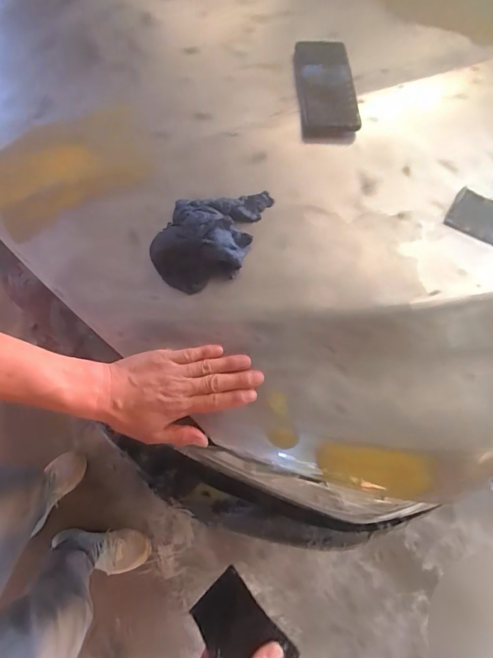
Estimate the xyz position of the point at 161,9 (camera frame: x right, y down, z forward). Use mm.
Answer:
(-142, -529, 606)

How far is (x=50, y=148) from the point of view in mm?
526

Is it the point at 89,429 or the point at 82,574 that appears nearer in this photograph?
the point at 82,574

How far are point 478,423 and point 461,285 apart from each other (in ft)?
0.53

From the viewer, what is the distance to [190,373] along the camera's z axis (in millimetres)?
449

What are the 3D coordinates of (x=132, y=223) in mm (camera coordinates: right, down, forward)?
(-151, -140, 494)

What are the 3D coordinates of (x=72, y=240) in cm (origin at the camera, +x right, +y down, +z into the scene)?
(-23.6, -12.0, 50.2)

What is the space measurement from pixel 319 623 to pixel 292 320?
47.11 inches

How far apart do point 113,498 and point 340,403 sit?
1.12 metres

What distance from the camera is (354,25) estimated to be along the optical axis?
2.028 feet

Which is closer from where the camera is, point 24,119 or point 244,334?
point 244,334

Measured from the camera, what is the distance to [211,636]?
430mm

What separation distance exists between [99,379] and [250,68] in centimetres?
50.8

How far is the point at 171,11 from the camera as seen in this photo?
608mm

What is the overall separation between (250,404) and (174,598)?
3.592 feet

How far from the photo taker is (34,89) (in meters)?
0.55

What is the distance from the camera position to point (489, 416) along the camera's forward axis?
18.56 inches

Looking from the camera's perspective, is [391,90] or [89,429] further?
[89,429]

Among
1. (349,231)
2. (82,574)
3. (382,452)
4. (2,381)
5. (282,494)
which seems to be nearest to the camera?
(2,381)

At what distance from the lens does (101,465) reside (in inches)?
51.57

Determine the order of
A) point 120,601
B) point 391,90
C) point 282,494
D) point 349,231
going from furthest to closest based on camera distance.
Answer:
point 120,601 > point 282,494 > point 391,90 > point 349,231

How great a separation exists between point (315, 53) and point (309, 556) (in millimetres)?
1347

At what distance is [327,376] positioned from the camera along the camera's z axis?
1.533 ft
